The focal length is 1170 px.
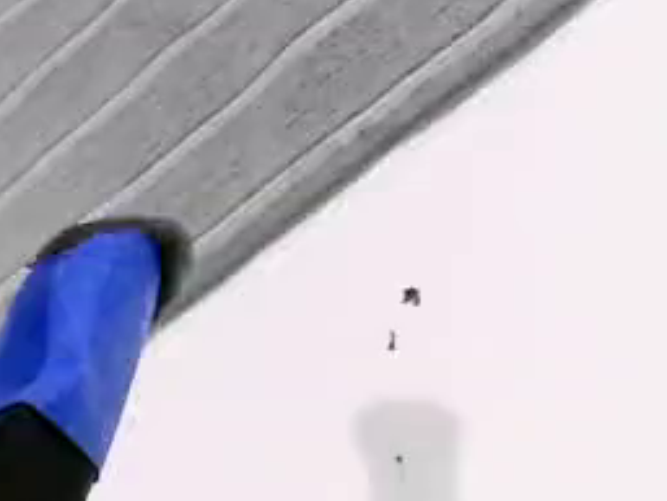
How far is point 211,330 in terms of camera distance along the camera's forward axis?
22.4 centimetres

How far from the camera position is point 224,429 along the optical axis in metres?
0.215

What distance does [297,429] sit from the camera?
20.8 centimetres

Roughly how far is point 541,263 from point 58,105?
0.411ft

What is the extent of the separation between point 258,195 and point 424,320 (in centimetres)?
4.4

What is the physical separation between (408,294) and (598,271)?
0.106 ft

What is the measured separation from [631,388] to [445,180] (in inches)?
1.90

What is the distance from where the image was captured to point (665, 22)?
0.196 m

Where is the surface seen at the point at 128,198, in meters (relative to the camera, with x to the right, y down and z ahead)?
(-0.043, -0.011, 0.243)

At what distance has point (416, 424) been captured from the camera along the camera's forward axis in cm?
19.7

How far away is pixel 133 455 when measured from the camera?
0.223m

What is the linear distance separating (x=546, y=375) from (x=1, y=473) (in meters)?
0.112

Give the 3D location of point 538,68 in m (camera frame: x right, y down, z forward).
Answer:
(0.036, -0.032, 0.206)

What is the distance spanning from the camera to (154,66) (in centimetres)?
25.3

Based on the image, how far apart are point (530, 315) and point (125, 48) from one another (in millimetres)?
116

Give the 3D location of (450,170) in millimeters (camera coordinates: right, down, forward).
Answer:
(21, -14, 209)

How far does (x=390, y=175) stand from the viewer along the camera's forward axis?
21.5 centimetres

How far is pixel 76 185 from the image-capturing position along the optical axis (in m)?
0.253
